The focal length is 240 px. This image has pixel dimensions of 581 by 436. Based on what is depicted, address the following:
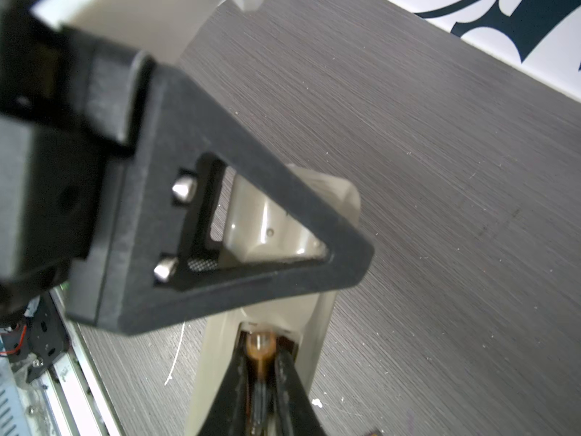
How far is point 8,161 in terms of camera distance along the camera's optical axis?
0.037m

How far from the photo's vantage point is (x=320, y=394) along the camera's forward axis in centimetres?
27.3

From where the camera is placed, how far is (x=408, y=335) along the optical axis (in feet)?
0.955

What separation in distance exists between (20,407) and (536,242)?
0.654 m

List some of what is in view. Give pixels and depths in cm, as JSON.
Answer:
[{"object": "slim pale plastic remote control", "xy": [316, 332], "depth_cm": 9.7}, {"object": "gold-capped battery", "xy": [261, 345], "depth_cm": 8.6}]

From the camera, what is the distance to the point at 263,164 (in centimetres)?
6.7

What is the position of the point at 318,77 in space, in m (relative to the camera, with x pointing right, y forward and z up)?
(0.043, 0.420, 0.219)

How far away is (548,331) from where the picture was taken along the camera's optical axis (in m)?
0.292

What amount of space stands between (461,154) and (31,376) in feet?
2.058

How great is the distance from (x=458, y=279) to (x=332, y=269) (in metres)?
0.297

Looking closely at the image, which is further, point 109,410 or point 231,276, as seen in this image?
point 109,410

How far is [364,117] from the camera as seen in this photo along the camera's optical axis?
39.1 centimetres

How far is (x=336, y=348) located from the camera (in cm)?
28.7

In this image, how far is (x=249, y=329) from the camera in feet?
0.292

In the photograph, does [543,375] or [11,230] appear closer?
[11,230]

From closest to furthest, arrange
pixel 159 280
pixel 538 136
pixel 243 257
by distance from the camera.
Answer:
1. pixel 159 280
2. pixel 243 257
3. pixel 538 136

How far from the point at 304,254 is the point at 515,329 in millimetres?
331

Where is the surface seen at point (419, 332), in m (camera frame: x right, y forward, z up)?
(0.142, 0.292, -0.121)
